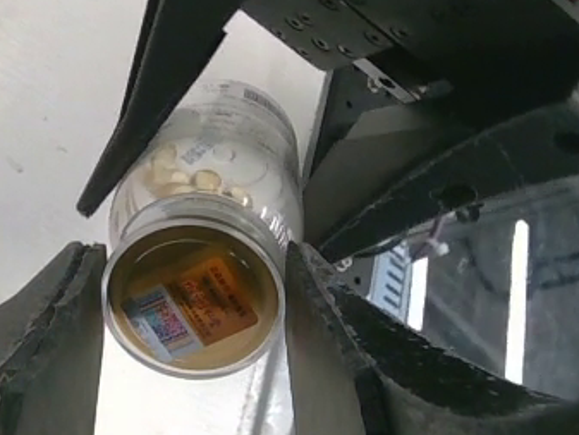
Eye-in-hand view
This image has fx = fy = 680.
Question: Give me the depth of pixel column 495, row 171. Tell me briefly.
Answer: Roughly 6 in.

Question: Give me the depth of pixel column 181, row 136. Tell me briefly.
Answer: Roughly 7 in.

Question: Give me the depth of pixel column 346, row 415. Tell me briefly.
Answer: Roughly 3 in.

Question: Give me the depth of pixel column 38, row 236. Tell me briefly.
Answer: Roughly 14 in.

Question: Give me the depth of pixel column 437, row 129. Tell me briefly.
Answer: Roughly 6 in.

Question: Give me the depth of pixel column 370, row 373. Tell me briefly.
Answer: Roughly 3 in.

Question: Work out how far pixel column 236, row 73 is from the camera's viewpoint. Tell me briefly.
Answer: Looks like 19 in.

Question: How far is pixel column 181, row 136 away from pixel column 370, row 373? Tell me briefly.
Answer: Straight line: 4 in.

